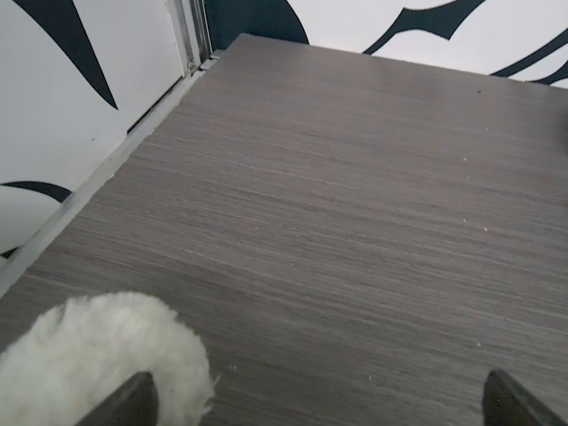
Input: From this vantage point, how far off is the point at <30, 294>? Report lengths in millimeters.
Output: Roughly 210 mm.
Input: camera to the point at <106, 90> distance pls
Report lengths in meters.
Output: About 0.354 m.
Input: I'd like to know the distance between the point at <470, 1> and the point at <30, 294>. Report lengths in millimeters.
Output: 452 mm
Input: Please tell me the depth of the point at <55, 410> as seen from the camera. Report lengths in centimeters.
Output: 9.7 cm or so.
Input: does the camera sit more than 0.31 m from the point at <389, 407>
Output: nope
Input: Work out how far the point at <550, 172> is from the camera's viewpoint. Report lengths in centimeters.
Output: 26.4 cm or so.
